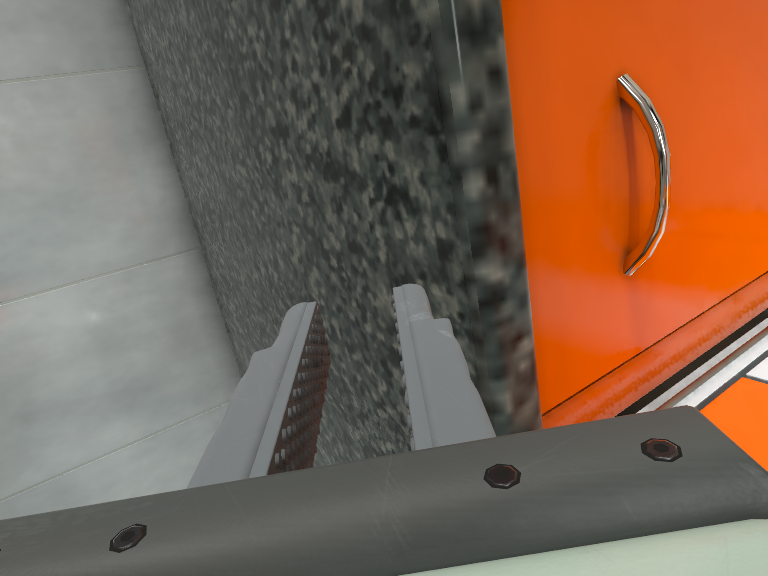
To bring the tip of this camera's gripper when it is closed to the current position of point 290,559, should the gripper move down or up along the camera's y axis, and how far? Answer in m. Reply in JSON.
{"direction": "down", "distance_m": 0.019}

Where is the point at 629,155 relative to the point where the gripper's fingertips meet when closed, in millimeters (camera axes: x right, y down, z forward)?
(172, -101, 150)

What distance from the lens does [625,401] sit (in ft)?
1.28

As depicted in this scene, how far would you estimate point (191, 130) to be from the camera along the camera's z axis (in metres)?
0.65

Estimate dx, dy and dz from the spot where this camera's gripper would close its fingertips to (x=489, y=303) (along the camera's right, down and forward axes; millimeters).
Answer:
(64, -5, 79)

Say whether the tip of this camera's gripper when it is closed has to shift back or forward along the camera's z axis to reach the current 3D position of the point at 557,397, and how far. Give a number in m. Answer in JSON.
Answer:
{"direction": "forward", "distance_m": 0.155}

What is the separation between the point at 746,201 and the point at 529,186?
10.62 inches

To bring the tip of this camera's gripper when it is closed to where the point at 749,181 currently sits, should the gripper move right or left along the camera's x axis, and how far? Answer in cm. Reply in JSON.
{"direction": "right", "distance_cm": 32.1}

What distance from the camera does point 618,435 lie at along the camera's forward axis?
0.226 ft

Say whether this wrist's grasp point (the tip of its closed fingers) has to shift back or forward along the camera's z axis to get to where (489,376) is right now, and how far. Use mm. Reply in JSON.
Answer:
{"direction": "forward", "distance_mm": 94}

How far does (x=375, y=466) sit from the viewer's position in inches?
2.83

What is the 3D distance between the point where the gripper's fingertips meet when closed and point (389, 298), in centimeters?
15.9

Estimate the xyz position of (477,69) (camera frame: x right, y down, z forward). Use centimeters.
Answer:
(4.3, -10.0, 23.1)

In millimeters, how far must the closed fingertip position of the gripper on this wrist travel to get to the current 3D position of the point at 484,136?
116

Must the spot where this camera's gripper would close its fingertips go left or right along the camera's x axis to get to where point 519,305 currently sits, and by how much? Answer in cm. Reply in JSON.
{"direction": "right", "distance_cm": 8.2}

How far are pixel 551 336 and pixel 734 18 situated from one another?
281mm

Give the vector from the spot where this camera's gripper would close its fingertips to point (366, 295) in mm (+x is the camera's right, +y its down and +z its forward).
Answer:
(-4, -8, 187)

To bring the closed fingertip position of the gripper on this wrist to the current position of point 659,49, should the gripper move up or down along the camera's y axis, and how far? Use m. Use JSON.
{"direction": "up", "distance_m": 0.171}

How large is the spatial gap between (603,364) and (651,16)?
233 millimetres

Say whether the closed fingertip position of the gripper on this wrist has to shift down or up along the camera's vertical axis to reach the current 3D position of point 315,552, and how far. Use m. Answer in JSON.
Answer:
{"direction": "down", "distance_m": 0.018}
